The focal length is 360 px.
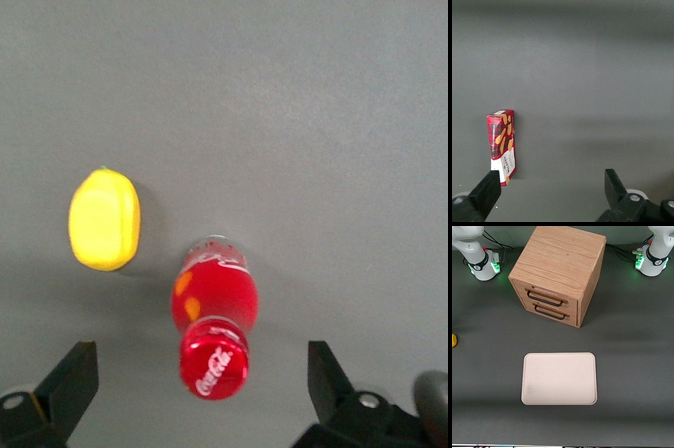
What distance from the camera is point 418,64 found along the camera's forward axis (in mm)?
308

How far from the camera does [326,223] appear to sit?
1.045 ft

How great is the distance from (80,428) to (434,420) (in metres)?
0.333

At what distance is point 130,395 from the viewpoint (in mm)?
327

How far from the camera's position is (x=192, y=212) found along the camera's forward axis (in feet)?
1.021

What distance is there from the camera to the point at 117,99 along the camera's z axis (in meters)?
0.298

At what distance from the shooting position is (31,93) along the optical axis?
0.963 ft

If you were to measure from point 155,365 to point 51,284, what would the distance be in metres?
0.117

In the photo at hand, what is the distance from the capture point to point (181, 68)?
0.298m

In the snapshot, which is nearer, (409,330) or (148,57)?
(148,57)

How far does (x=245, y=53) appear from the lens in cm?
29.9

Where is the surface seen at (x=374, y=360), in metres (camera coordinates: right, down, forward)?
(0.141, 0.127, 0.335)

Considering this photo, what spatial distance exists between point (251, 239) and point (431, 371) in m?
0.216

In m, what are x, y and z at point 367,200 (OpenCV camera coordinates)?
(0.127, -0.021, 0.318)

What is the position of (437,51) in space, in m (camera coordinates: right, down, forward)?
(0.183, -0.148, 0.307)

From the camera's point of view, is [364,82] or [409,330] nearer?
[364,82]

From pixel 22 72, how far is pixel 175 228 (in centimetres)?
18.1

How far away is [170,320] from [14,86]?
0.779 ft

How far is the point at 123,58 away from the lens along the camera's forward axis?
29.5 centimetres

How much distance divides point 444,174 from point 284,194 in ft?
0.475

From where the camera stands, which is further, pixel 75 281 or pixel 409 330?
pixel 409 330
